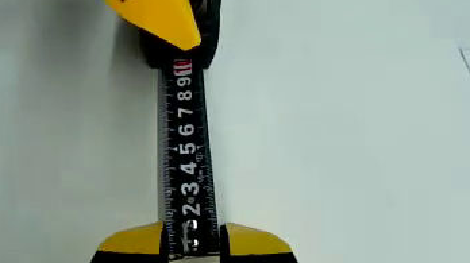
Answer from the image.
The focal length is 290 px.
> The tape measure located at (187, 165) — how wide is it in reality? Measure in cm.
2.3 cm
